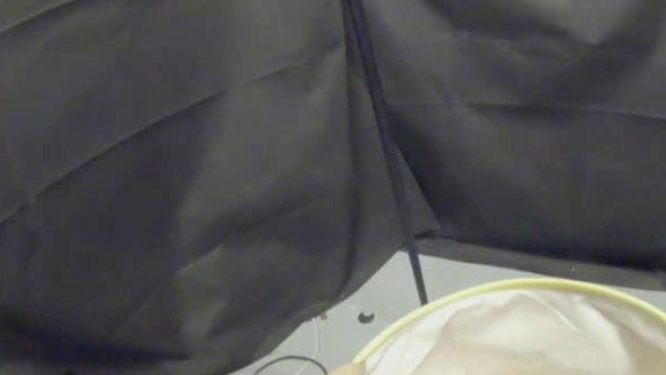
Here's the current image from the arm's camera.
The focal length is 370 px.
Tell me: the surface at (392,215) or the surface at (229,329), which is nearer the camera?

the surface at (229,329)

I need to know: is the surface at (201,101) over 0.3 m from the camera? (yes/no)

yes

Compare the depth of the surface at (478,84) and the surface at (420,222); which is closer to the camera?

the surface at (478,84)

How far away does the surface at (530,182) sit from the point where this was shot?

around 0.847 m

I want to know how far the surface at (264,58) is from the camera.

around 0.790 m

